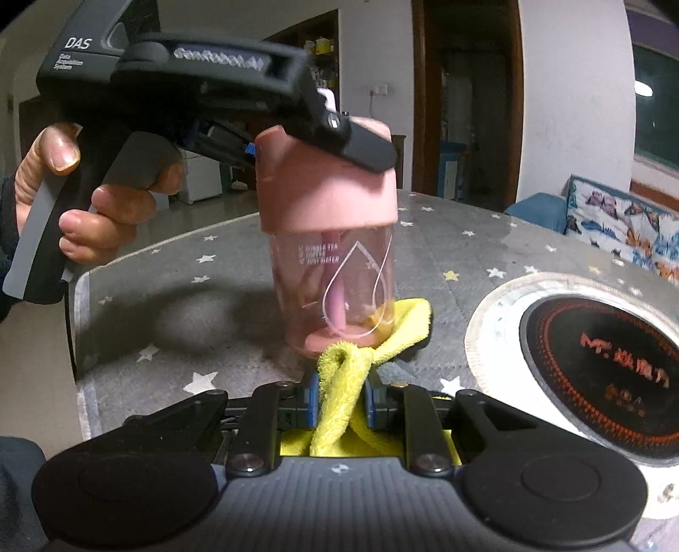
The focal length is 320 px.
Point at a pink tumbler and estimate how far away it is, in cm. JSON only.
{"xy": [329, 213], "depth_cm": 14.6}
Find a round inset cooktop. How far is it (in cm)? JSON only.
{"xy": [607, 364], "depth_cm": 19.7}
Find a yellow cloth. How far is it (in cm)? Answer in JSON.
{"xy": [338, 420], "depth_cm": 10.7}
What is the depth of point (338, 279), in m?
0.158
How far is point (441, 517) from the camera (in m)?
0.041
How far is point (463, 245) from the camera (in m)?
0.415
